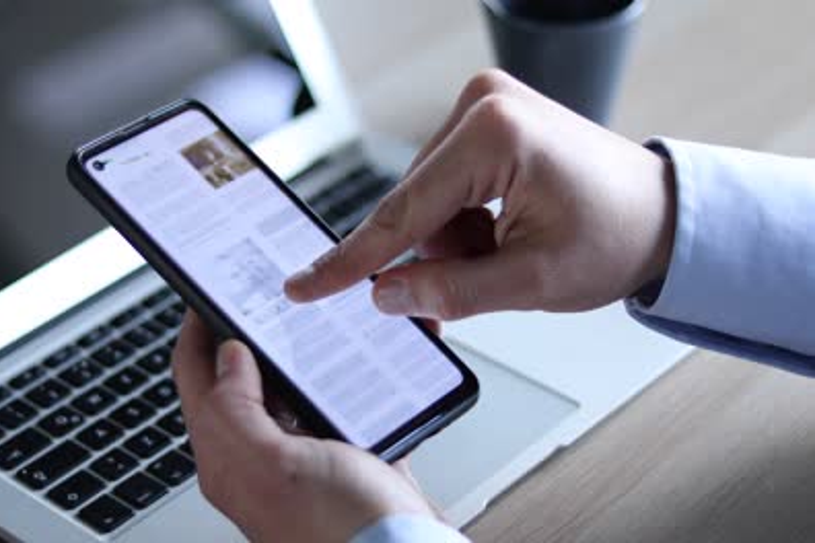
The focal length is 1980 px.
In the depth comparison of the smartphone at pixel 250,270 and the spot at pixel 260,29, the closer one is the smartphone at pixel 250,270.
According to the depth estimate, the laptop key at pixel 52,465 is 80.7cm from the camera.
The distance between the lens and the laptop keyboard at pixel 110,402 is 83.7cm.
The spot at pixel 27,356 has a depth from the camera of 86.0cm.
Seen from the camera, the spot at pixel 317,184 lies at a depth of 95.2cm.
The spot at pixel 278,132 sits 94.9cm from the camera.
